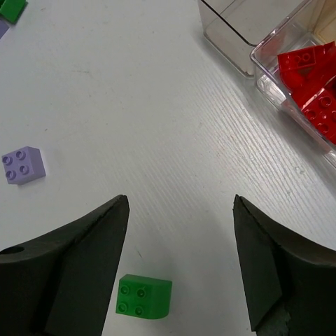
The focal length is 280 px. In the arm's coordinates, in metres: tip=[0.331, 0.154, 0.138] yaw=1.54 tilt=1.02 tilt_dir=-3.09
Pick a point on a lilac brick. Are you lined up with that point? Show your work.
Lilac brick: pixel (23, 166)
Spot straight below the gripper: (201, 204)
Error right in the picture ≈ -0.183 m
Error up in the picture ≈ 0.037 m
Picture right, in the arm's axes = (cos(yaw), sin(yaw)) = (cos(1.54), sin(1.54)) = (0.031, 1.000)
Picture up, in the arm's axes = (-sin(yaw), cos(yaw)) = (-1.000, 0.031)
Move = error right · picture right + error up · picture up = -0.183 · (0.031, 1.000) + 0.037 · (-1.000, 0.031) = (-0.043, -0.182) m
Goal = tip + move = (0.331, 0.154) + (-0.043, -0.182) = (0.288, -0.028) m
Distance to move = √((-0.043)² + (-0.182)²) = 0.187 m
Lined up (within 0.02 m)? 0.187 ≥ 0.02, so no
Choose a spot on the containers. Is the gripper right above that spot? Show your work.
Containers: pixel (230, 36)
Spot straight below the gripper: (201, 204)
Error right in the picture ≈ 0.030 m
Error up in the picture ≈ 0.143 m
Picture right, in the arm's axes = (cos(yaw), sin(yaw)) = (cos(1.54), sin(1.54)) = (0.031, 1.000)
Picture up, in the arm's axes = (-sin(yaw), cos(yaw)) = (-1.000, 0.031)
Move = error right · picture right + error up · picture up = 0.030 · (0.031, 1.000) + 0.143 · (-1.000, 0.031) = (-0.142, 0.034) m
Goal = tip + move = (0.331, 0.154) + (-0.142, 0.034) = (0.189, 0.188) m
Distance to move = √((-0.142)² + 0.034²) = 0.146 m
Lined up (within 0.02 m)? 0.146 ≥ 0.02, so no
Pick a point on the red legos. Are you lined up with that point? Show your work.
Red legos: pixel (332, 105)
Spot straight below the gripper: (201, 204)
Error right in the picture ≈ 0.115 m
Error up in the picture ≈ 0.085 m
Picture right, in the arm's axes = (cos(yaw), sin(yaw)) = (cos(1.54), sin(1.54)) = (0.031, 1.000)
Picture up, in the arm's axes = (-sin(yaw), cos(yaw)) = (-1.000, 0.031)
Move = error right · picture right + error up · picture up = 0.115 · (0.031, 1.000) + 0.085 · (-1.000, 0.031) = (-0.081, 0.118) m
Goal = tip + move = (0.331, 0.154) + (-0.081, 0.118) = (0.250, 0.272) m
Distance to move = √((-0.081)² + 0.118²) = 0.143 m
Lined up (within 0.02 m)? 0.143 ≥ 0.02, so no
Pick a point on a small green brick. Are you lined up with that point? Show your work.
Small green brick: pixel (143, 296)
Spot straight below the gripper: (201, 204)
Error right in the picture ≈ -0.050 m
Error up in the picture ≈ -0.084 m
Picture right, in the arm's axes = (cos(yaw), sin(yaw)) = (cos(1.54), sin(1.54)) = (0.031, 1.000)
Picture up, in the arm's axes = (-sin(yaw), cos(yaw)) = (-1.000, 0.031)
Move = error right · picture right + error up · picture up = -0.050 · (0.031, 1.000) + (-0.084) · (-1.000, 0.031) = (0.082, -0.053) m
Goal = tip + move = (0.331, 0.154) + (0.082, -0.053) = (0.413, 0.101) m
Distance to move = √(0.082² + (-0.053)²) = 0.098 m
Lined up (within 0.02 m)? 0.098 ≥ 0.02, so no
